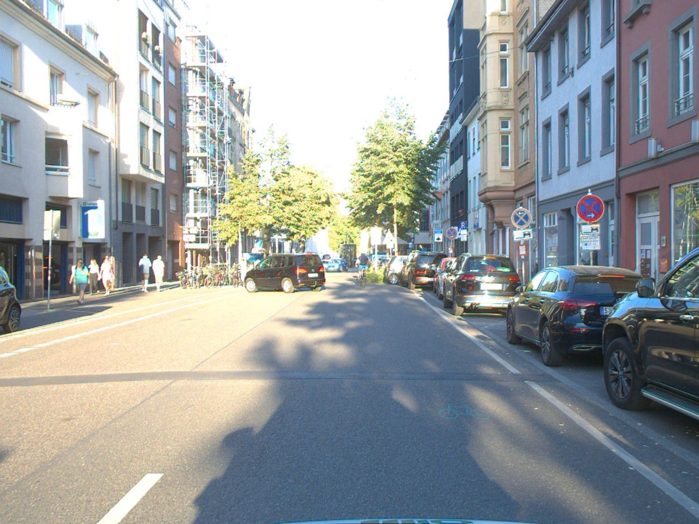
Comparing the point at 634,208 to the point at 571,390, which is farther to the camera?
the point at 634,208

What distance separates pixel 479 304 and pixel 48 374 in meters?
11.8

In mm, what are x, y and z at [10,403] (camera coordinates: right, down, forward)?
(-3666, 1462, 7815)

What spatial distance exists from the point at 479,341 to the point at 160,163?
3258 cm

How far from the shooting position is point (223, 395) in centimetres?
793

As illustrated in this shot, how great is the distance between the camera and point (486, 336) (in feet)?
45.5

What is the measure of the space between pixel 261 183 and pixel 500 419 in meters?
48.6

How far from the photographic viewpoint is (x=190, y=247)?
4968cm

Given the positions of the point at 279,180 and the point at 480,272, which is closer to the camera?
the point at 480,272

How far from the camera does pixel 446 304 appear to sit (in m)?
21.8

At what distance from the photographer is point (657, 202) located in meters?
17.5

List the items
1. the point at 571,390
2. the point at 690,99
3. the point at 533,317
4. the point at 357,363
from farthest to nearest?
the point at 690,99 → the point at 533,317 → the point at 357,363 → the point at 571,390

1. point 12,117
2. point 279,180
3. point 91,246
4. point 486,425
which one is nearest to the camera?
point 486,425

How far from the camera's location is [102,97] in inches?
1393

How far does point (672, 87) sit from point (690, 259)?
11097mm

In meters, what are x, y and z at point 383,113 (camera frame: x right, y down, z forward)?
(2.13, -8.75, 43.58)

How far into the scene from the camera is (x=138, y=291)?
115 ft

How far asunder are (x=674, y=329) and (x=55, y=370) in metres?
8.06

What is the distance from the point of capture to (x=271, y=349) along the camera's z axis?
38.7ft

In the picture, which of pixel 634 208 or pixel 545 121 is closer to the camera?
pixel 634 208

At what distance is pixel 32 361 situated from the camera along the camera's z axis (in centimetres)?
1141

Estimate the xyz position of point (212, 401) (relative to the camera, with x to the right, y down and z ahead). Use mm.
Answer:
(-1443, 1410, 7556)

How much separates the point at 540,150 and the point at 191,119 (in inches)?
1174
